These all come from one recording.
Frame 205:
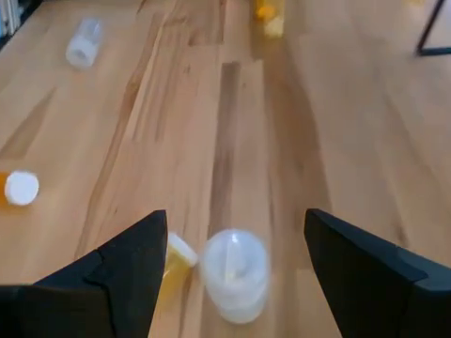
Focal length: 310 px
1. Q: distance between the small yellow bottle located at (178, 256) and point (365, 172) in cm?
15 cm
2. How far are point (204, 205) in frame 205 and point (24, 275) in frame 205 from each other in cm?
14 cm
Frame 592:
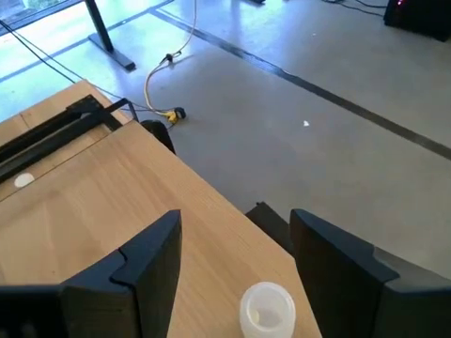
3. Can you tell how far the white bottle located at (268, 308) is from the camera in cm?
18 cm
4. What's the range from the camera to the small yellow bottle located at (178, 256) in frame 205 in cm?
19 cm
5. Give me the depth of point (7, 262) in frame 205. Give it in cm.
21 cm
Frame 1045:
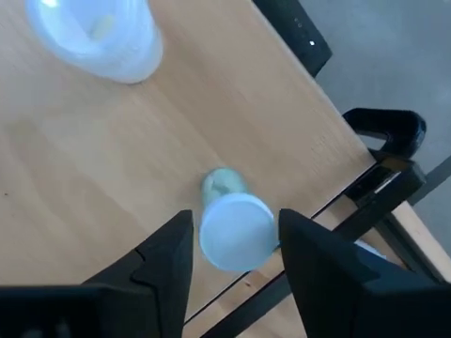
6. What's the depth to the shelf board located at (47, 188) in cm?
15 cm
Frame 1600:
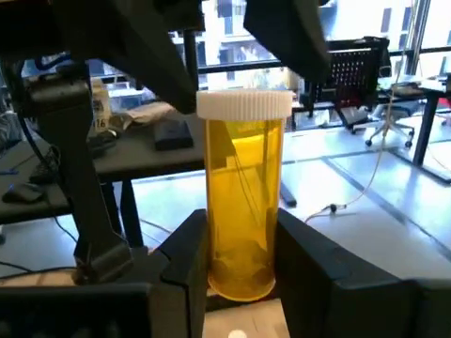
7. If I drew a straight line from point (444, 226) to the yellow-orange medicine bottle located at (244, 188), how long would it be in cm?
259 cm
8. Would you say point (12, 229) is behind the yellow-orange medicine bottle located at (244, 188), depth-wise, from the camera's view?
yep
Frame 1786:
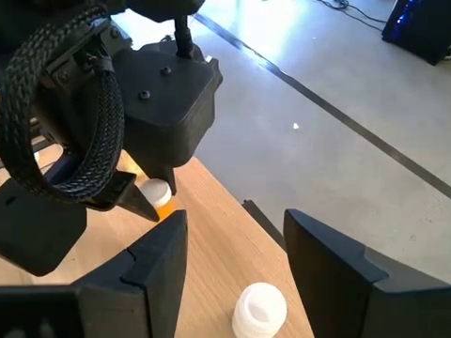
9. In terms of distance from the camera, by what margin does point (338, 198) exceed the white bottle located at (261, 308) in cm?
131 cm
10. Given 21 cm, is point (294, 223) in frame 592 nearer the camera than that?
yep
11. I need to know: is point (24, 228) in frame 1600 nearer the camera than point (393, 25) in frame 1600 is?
yep
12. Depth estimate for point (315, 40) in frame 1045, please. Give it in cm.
65 cm
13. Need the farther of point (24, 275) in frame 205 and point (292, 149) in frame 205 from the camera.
point (292, 149) in frame 205
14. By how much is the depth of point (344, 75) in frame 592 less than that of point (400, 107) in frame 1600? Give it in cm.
169 cm
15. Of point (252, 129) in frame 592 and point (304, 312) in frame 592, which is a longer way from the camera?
point (252, 129) in frame 592
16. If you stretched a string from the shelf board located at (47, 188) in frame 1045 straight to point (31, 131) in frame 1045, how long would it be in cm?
3 cm
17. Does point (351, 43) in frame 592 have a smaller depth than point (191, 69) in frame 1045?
nope
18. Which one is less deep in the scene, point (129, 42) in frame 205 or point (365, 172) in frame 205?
point (365, 172) in frame 205
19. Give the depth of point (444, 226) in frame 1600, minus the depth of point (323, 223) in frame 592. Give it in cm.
206 cm
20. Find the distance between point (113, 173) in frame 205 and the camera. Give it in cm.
26 cm
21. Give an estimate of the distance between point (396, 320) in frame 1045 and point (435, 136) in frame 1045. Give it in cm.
143 cm
